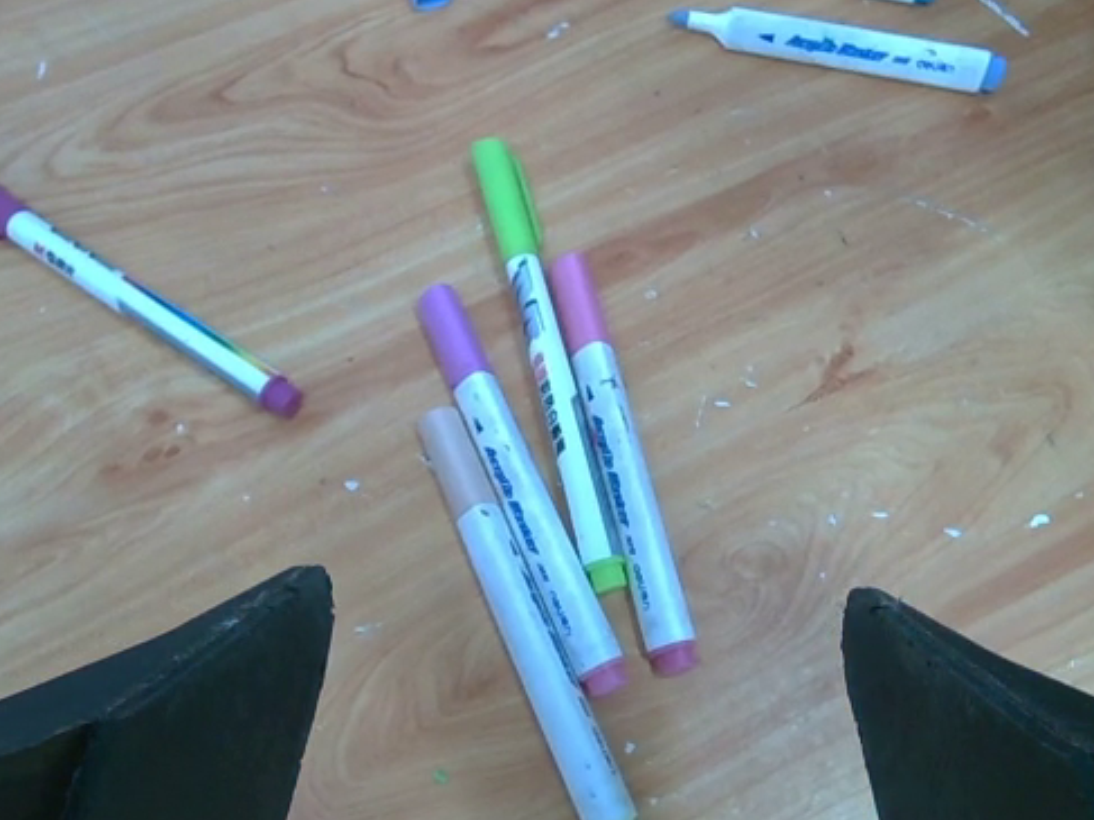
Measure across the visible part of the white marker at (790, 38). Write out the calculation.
Physical size ≈ 11.1 cm
Edge pixels: (669, 18), (1002, 75)
Size in the image = sqrt((1002 - 669)^2 + (75 - 18)^2) = 338 px
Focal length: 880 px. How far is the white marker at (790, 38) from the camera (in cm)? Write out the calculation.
Depth = focal length * physical size / size in the image = 880 * 11.1 / 338 = 28.9 cm
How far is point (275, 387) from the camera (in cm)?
23.9
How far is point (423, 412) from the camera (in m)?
0.249
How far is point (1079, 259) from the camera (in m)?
0.277
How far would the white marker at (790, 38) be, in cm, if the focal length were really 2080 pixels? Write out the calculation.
Depth = focal length * physical size / size in the image = 2080 * 11.1 / 338 = 68.3 cm
